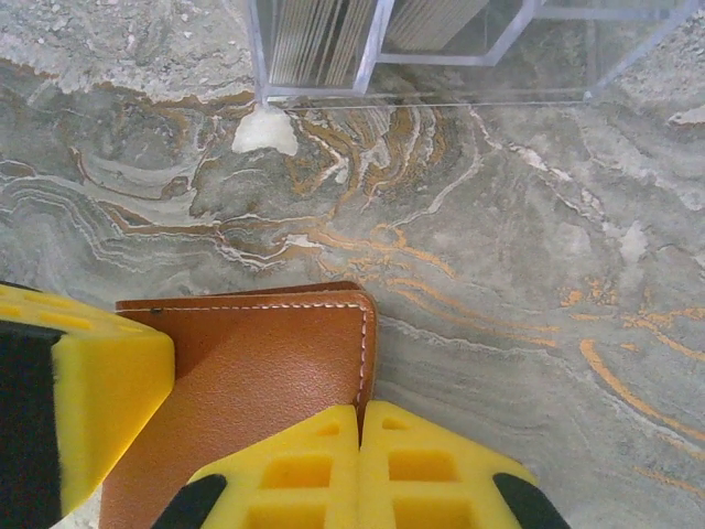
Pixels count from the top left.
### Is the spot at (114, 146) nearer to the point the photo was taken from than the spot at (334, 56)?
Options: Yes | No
No

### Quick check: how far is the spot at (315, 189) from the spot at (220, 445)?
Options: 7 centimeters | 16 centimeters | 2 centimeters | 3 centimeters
7 centimeters

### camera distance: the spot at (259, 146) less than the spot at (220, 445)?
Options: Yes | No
No

